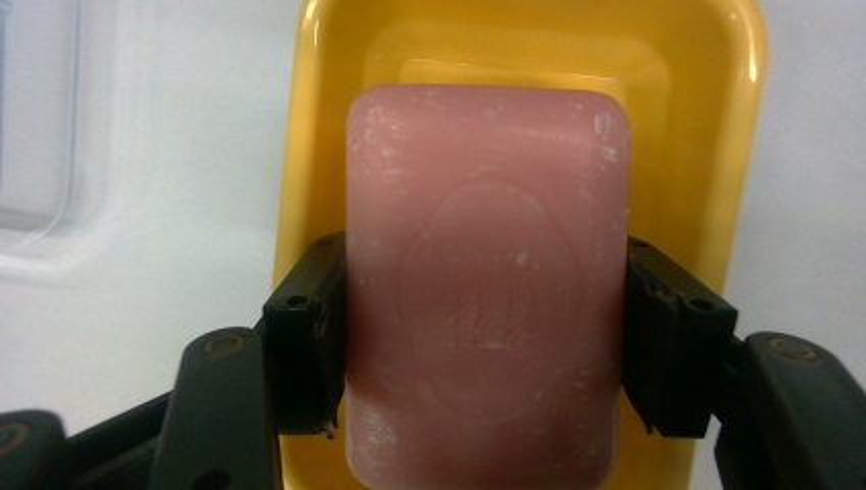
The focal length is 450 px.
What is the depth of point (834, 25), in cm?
11.5
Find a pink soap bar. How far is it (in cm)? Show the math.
Pixel: (489, 284)
Opposite edges: (348, 287), (623, 287)
Size in the image = 623 - 348 = 275 px
Real size ≈ 4.5 cm
Distance from the camera = focal length * real size / size in the image = 450 * 4.5 / 275 = 7.4 cm
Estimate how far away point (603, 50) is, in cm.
10.7
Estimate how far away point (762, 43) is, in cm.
8.6
